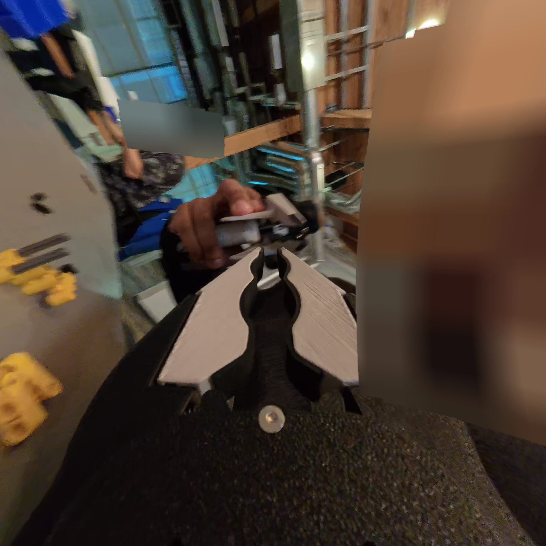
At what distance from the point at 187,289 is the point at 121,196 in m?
1.686

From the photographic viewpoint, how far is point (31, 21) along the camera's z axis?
29.4cm

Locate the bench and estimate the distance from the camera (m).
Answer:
[53,177], 0.256 m

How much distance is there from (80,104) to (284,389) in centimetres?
160.4

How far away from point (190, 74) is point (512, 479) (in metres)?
6.699

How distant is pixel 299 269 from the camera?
11.1cm

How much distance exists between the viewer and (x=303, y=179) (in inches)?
109.39

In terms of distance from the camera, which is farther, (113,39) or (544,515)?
(113,39)

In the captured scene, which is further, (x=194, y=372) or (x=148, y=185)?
(x=148, y=185)

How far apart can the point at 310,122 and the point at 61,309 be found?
2.983m

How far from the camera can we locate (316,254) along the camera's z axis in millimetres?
3223

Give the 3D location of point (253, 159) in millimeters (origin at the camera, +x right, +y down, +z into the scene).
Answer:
(-328, -1919, 3859)

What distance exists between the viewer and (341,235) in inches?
141.87

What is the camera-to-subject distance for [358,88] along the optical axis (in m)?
2.696

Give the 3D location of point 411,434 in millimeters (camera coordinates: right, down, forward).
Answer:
(32, 37, 53)

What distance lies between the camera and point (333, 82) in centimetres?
280.5

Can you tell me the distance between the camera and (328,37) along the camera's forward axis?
7.319 feet

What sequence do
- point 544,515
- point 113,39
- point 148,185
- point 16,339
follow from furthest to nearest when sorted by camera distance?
point 113,39, point 148,185, point 544,515, point 16,339
